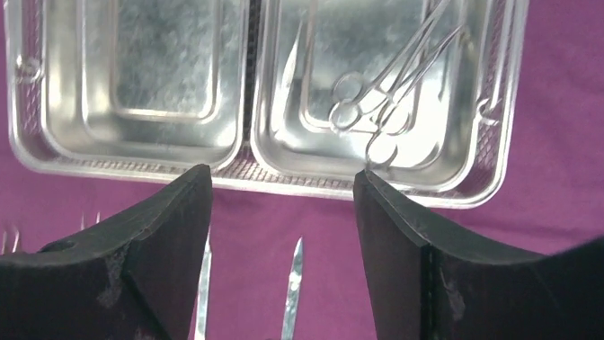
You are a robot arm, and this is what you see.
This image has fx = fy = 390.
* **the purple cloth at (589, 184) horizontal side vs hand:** Right
